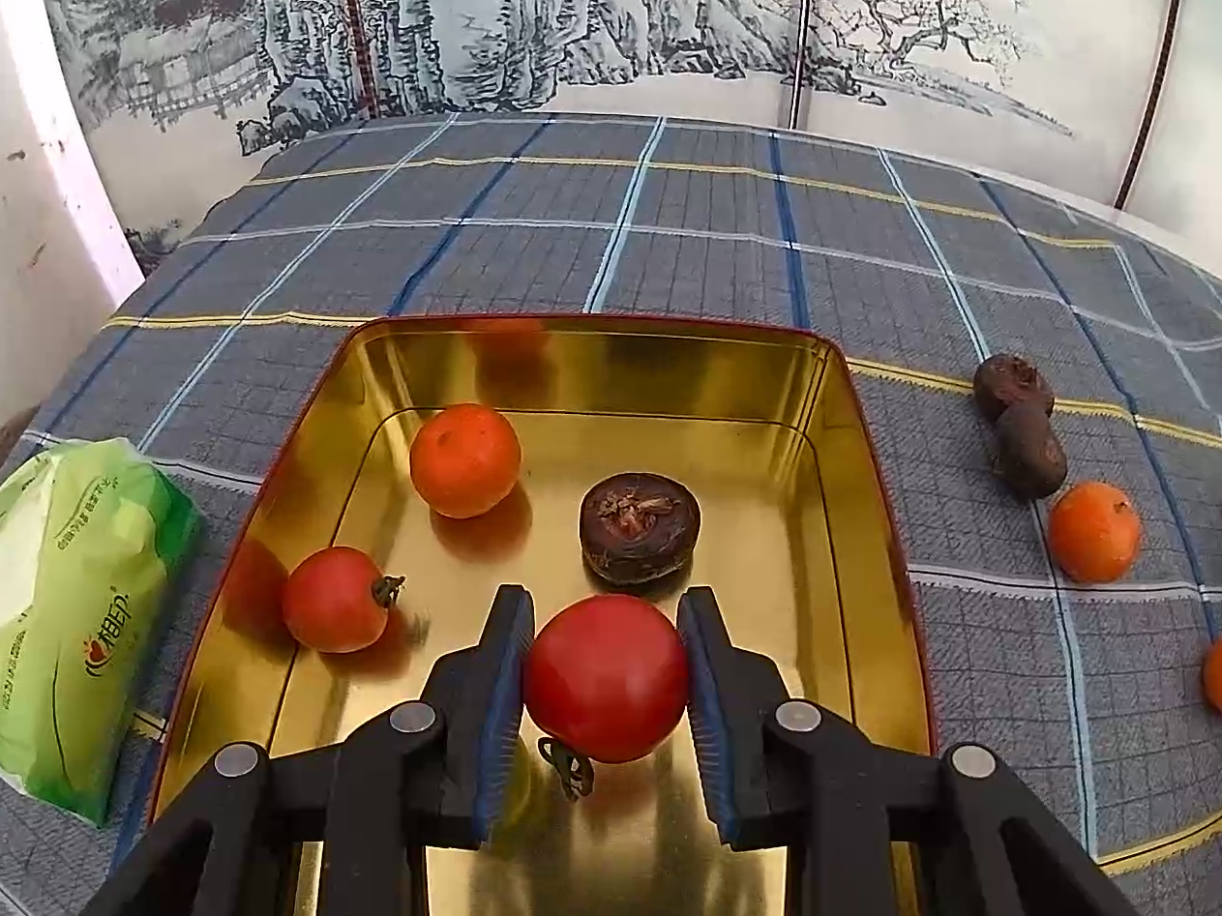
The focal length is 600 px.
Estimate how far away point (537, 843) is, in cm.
13.5
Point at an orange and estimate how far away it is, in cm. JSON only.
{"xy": [1096, 530], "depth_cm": 16.2}
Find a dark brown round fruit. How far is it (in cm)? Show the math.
Pixel: (640, 521)
Opposite edges: (580, 529), (699, 529)
Size in pixels = 699 − 580 = 119 px
Physical size ≈ 3.6 cm
Depth = focal length × physical size ÷ size in pixels = 600 × 3.6 ÷ 119 = 18.2 cm
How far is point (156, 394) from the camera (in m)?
0.259
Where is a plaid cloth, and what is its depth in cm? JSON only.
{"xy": [925, 268], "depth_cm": 32.1}
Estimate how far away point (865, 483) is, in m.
0.161
